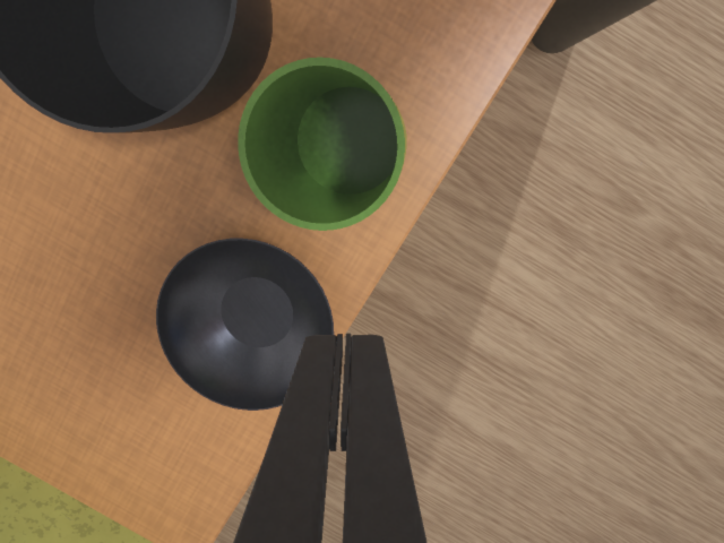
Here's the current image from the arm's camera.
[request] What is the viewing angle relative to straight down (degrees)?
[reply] 16
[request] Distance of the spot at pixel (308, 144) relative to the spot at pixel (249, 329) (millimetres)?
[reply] 144
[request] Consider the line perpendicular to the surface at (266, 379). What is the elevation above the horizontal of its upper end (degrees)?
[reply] 51
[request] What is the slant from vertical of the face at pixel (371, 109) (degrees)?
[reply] 90
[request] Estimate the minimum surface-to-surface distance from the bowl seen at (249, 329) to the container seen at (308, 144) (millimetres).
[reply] 41
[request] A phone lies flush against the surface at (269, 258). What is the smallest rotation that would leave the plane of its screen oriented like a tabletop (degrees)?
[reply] 39
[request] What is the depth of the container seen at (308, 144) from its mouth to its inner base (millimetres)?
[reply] 111
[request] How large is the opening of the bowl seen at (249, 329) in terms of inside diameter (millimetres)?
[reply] 123
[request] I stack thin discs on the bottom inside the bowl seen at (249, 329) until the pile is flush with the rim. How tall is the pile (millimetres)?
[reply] 32
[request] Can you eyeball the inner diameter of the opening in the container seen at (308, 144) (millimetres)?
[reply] 73
